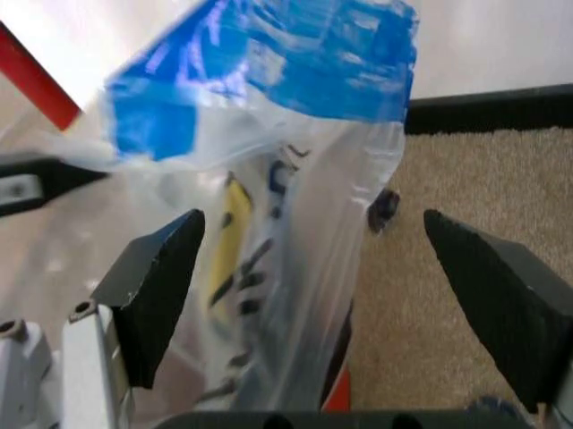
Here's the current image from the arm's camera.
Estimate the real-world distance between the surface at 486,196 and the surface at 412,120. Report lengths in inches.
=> Roughly 5.1 inches.
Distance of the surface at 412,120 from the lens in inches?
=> Roughly 17.3 inches.
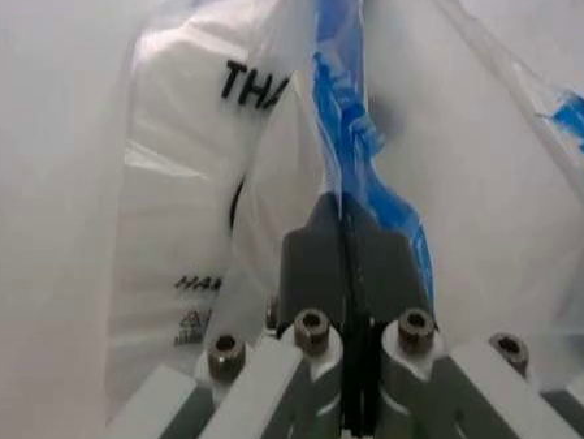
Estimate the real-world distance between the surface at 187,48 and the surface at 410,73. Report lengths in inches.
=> Roughly 8.3 inches.
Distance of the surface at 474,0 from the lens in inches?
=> Roughly 17.3 inches.
